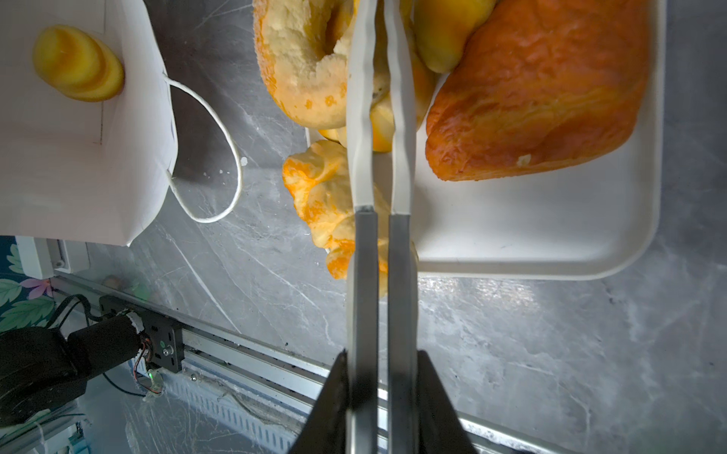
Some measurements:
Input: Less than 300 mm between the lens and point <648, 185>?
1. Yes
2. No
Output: 1.
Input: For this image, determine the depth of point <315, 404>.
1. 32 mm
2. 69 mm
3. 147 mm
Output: 2.
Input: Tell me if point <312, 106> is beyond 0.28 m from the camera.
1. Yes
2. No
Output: 2.
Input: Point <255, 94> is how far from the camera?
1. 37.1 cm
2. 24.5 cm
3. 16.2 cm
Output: 2.
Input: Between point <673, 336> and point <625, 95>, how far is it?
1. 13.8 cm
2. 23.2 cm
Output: 1.
